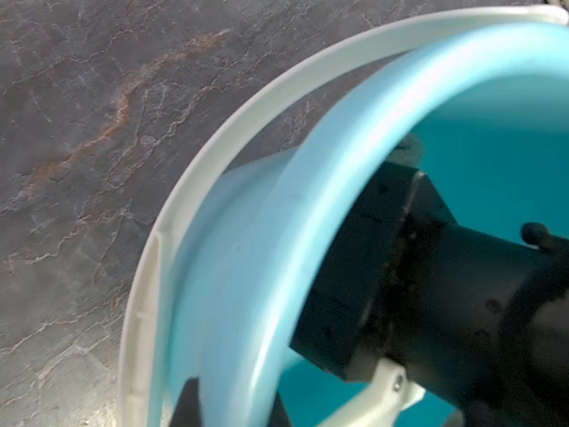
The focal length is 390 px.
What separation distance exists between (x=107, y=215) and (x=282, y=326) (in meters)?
0.207

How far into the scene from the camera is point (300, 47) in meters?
0.312

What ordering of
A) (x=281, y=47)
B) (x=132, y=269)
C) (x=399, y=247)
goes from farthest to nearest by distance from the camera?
(x=281, y=47)
(x=132, y=269)
(x=399, y=247)

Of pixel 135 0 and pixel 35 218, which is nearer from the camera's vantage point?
pixel 35 218

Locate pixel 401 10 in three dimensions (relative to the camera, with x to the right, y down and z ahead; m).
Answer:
(0.102, -0.172, 0.364)

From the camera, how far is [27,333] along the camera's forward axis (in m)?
0.216

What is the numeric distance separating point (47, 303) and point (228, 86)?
182mm

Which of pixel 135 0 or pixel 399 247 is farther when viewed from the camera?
pixel 135 0

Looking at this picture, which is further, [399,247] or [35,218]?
[35,218]

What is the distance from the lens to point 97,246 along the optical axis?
0.235 m

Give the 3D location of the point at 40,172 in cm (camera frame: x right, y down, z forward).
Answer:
(-15.1, -2.4, 22.1)

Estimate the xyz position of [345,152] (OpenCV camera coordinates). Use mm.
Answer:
(10, -10, 72)

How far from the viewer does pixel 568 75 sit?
107 millimetres

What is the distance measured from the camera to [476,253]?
146 millimetres

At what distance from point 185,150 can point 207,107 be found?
1.36 inches

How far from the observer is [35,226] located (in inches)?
8.63

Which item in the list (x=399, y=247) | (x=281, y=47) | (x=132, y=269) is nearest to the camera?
(x=399, y=247)

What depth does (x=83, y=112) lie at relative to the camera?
9.19 inches

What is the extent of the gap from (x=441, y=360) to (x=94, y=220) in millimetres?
197

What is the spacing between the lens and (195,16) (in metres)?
0.272

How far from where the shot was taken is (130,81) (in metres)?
0.248

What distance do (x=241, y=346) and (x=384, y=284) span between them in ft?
0.271

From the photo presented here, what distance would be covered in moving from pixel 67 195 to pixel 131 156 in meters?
0.047
